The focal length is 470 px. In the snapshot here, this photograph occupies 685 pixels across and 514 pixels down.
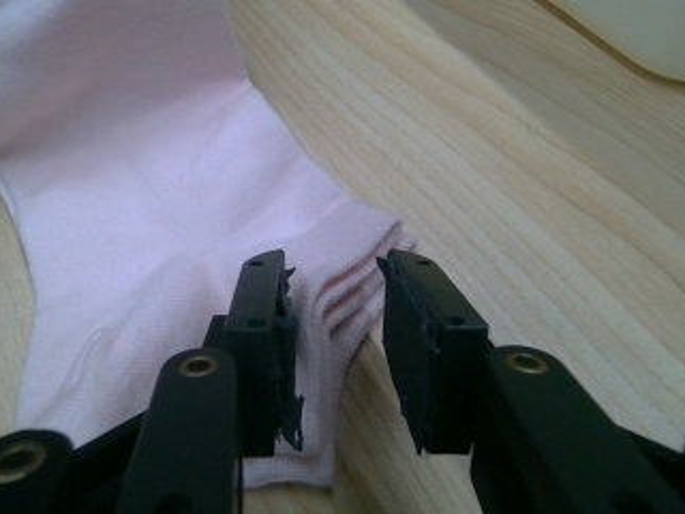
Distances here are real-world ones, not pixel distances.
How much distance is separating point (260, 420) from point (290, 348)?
0.013 meters

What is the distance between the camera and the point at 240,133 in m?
0.128

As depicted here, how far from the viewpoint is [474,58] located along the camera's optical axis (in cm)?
16.7

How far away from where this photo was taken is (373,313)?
3.99 inches

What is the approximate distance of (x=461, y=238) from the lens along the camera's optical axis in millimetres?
133

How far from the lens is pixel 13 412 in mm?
95

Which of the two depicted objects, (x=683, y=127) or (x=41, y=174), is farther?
(x=683, y=127)

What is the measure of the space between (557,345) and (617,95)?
0.304 ft

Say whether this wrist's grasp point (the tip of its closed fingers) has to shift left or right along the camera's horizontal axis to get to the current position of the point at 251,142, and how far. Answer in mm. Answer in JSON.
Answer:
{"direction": "left", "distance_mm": 23}

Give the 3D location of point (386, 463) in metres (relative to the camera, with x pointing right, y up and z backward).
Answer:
(0.010, -0.046, -0.106)

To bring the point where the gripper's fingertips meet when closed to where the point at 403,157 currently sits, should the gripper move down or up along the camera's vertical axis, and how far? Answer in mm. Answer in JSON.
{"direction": "up", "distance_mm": 37}

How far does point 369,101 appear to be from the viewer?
155mm

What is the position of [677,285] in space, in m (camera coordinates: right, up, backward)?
(0.087, -0.008, -0.130)

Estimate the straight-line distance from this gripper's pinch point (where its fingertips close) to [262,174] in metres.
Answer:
0.034

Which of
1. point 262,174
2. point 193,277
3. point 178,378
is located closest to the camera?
point 178,378

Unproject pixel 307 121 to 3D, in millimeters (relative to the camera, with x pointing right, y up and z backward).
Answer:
(-12, 44, -150)

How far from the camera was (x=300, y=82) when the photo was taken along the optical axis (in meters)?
0.158

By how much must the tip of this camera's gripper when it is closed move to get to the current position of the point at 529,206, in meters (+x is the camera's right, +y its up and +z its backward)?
(0.056, 0.021, -0.026)

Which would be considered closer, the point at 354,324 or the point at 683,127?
the point at 354,324

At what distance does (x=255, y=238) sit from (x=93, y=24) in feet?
0.233

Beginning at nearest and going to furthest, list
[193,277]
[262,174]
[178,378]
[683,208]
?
[178,378]
[193,277]
[262,174]
[683,208]

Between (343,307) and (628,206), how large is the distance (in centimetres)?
9.5

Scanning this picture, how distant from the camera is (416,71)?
0.533ft

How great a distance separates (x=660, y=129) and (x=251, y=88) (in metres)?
0.128

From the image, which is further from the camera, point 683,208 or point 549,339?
point 683,208

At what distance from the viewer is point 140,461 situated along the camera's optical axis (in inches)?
1.85
